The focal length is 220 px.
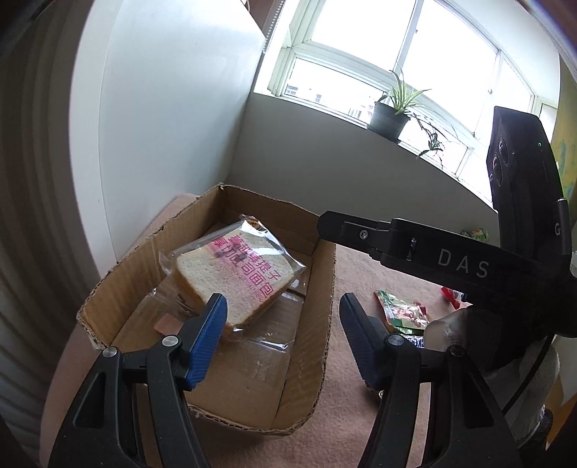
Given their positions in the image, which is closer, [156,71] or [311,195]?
[156,71]

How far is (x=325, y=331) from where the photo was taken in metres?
0.16

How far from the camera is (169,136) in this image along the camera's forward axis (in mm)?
263

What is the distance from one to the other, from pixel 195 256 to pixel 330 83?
4.881 ft

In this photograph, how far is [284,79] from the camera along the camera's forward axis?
1130mm

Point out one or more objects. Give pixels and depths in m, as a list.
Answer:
- potted plant [390, 115]: 0.620 m
- open cardboard box [317, 345]: 0.154 m

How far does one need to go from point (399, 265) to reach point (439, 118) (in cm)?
179.6

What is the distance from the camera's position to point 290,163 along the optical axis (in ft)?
2.44

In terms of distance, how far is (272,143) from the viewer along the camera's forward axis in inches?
27.79

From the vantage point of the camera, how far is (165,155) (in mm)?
272

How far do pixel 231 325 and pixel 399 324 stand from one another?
0.20 meters

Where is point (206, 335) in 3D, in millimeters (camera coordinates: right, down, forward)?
(-33, 41, 83)

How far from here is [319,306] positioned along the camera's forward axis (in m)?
0.20

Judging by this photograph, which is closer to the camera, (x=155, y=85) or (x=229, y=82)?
(x=155, y=85)

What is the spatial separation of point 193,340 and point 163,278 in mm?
163

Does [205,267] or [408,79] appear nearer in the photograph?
[205,267]

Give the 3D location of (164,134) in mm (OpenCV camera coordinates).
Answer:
(-164, -144, 248)

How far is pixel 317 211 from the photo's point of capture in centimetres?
84.2
